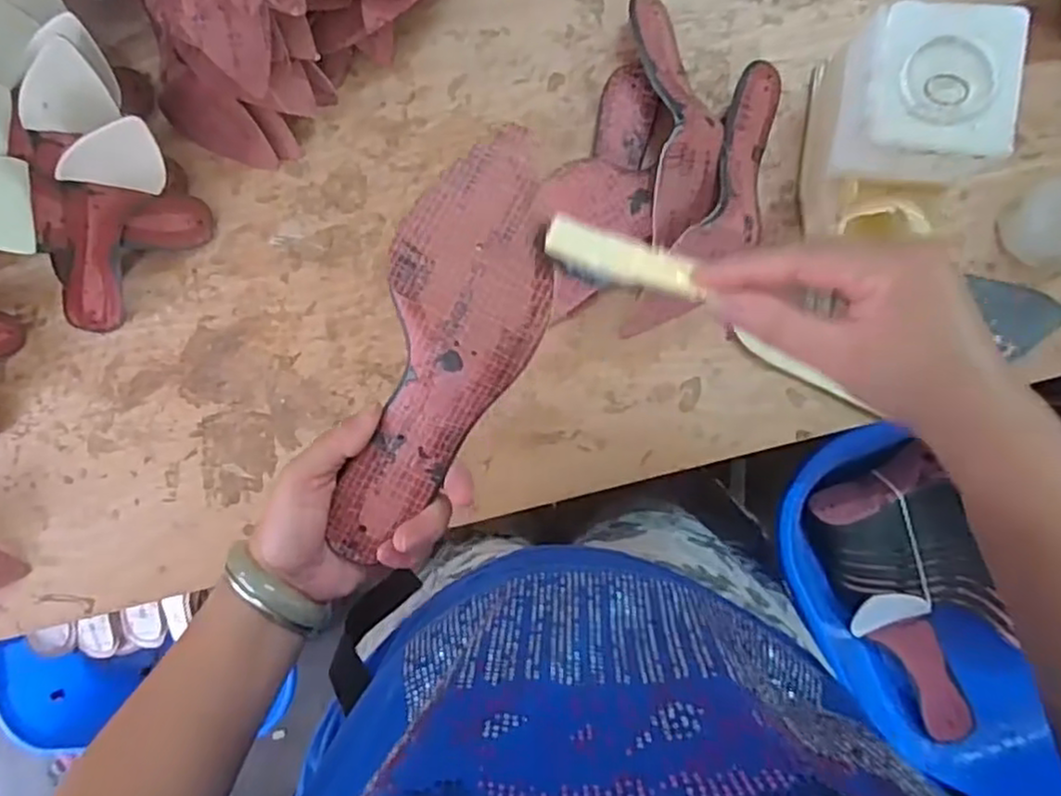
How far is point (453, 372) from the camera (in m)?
0.337
